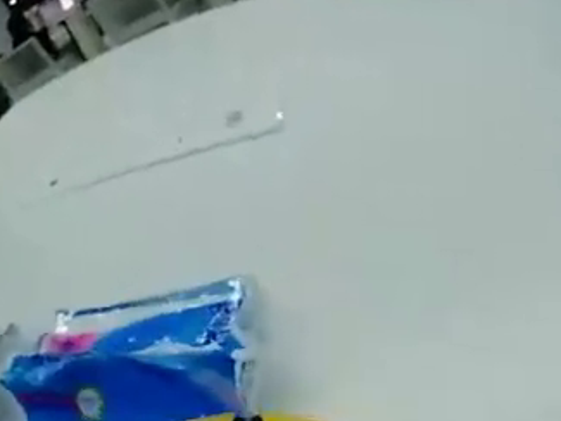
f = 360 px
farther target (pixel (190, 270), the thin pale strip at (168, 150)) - the thin pale strip at (168, 150)
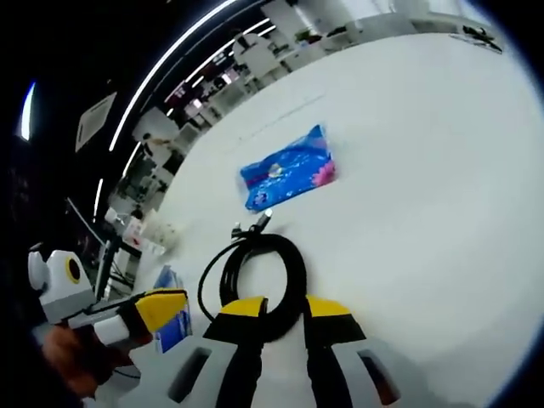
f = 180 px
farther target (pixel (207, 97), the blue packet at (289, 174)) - pixel (207, 97)
